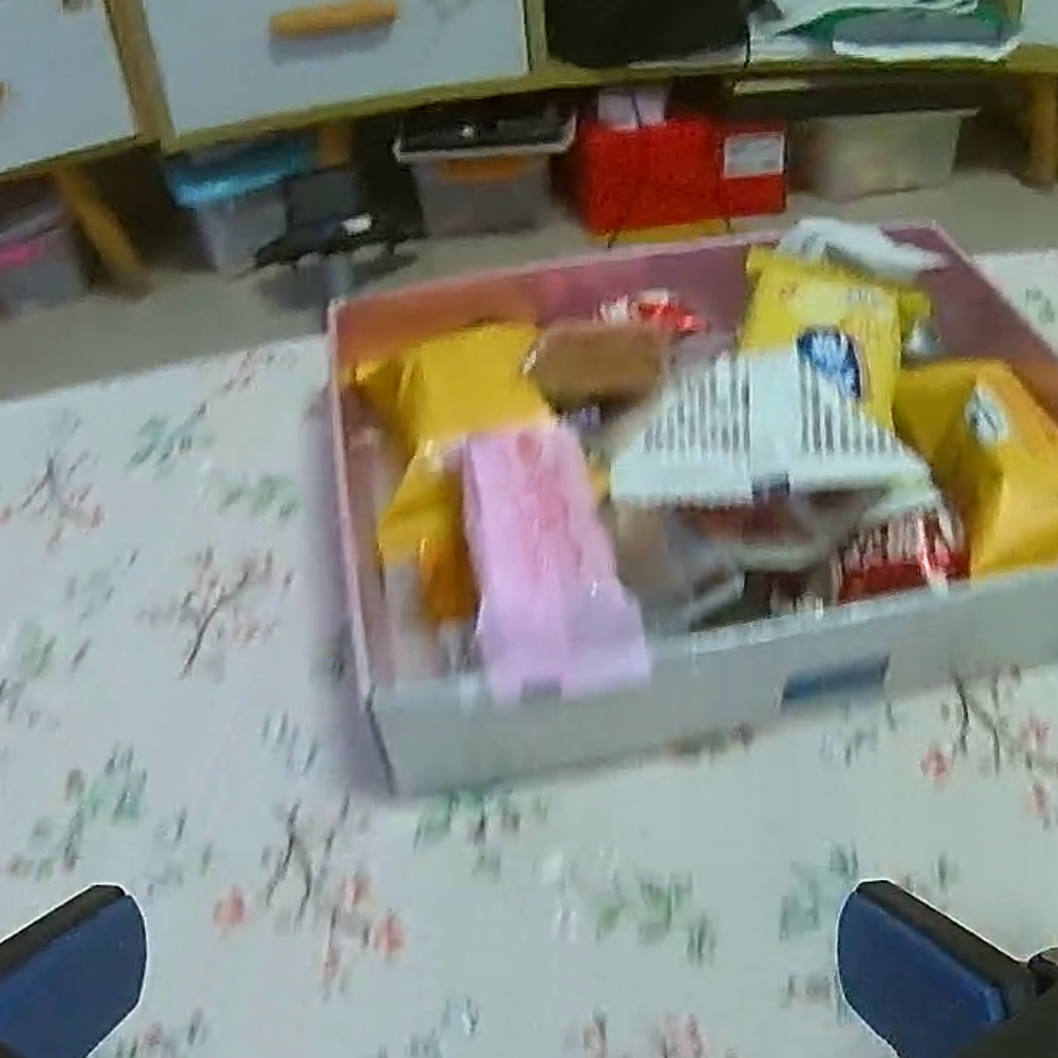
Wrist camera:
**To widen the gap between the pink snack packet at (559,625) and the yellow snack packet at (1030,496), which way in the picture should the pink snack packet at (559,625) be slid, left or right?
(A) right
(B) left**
B

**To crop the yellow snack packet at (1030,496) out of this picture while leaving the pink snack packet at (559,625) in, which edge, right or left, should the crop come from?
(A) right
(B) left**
A

